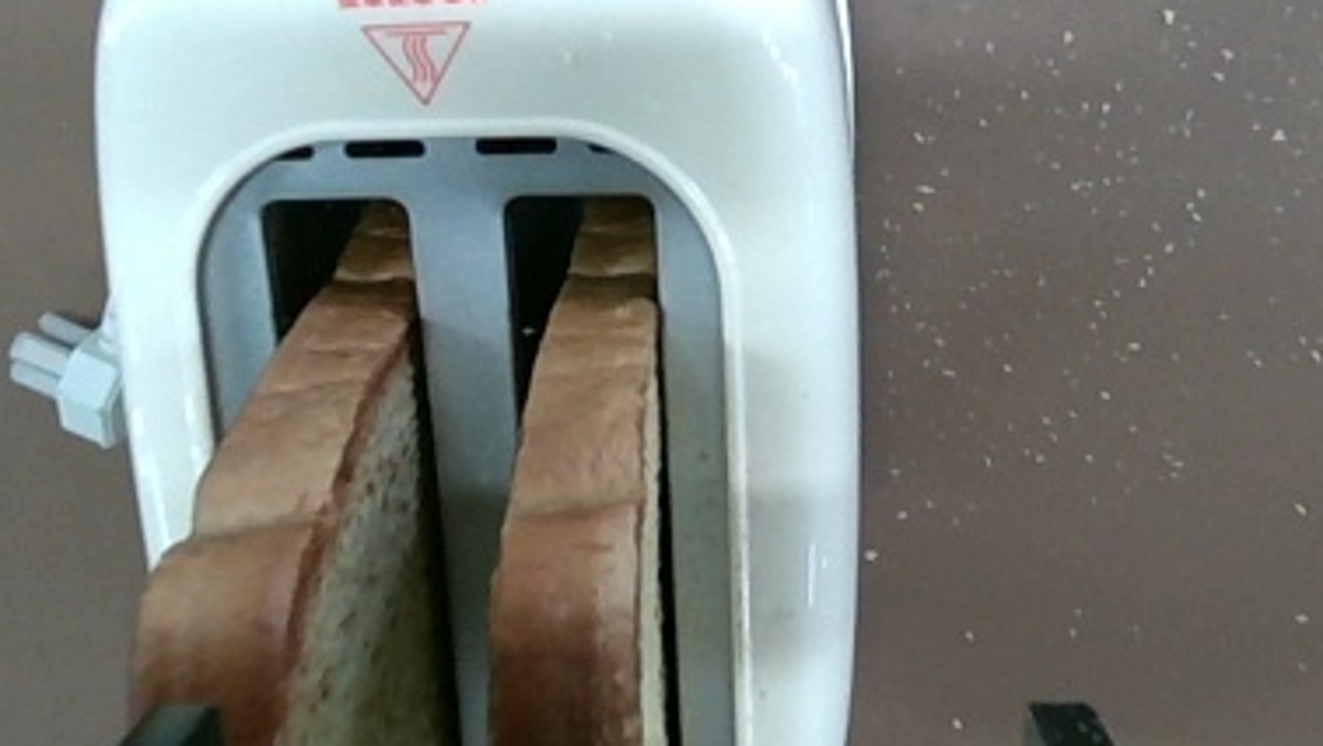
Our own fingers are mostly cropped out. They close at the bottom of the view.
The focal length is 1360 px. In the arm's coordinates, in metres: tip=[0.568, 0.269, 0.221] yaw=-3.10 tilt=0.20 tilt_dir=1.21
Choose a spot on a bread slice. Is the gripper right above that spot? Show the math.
Bread slice: at (579, 712)
Going straight down, the gripper lands at: (627, 731)
Gap right in the picture ≈ -0.005 m
Gap up in the picture ≈ 0.004 m
Picture right, in the arm's axes = (cos(yaw), sin(yaw)) = (cos(-3.10), sin(-3.10)) = (-0.999, -0.042)
Picture up, in the arm's axes = (-sin(yaw), cos(yaw)) = (0.042, -0.999)
Move = gap right · picture right + gap up · picture up = -0.005 · (-0.999, -0.042) + 0.004 · (0.042, -0.999) = (0.005, -0.004) m
Target = tip + move = (0.568, 0.269) + (0.005, -0.004) = (0.573, 0.265) m
Distance to move = √(0.005² + (-0.004)²) = 0.006 m
Lined up (within 0.02 m)? 0.006 < 0.02, so yes
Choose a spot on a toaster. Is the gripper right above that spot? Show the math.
Toaster: at (470, 12)
Going straight down, the gripper lands at: (627, 731)
Gap right in the picture ≈ -0.031 m
Gap up in the picture ≈ 0.078 m
Picture right, in the arm's axes = (cos(yaw), sin(yaw)) = (cos(-3.10), sin(-3.10)) = (-0.999, -0.042)
Picture up, in the arm's axes = (-sin(yaw), cos(yaw)) = (0.042, -0.999)
Move = gap right · picture right + gap up · picture up = -0.031 · (-0.999, -0.042) + 0.078 · (0.042, -0.999) = (0.034, -0.077) m
Target = tip + move = (0.568, 0.269) + (0.034, -0.077) = (0.602, 0.192) m
Distance to move = √(0.034² + (-0.077)²) = 0.084 m
Lined up (within 0.02 m)? 0.084 ≥ 0.02, so no
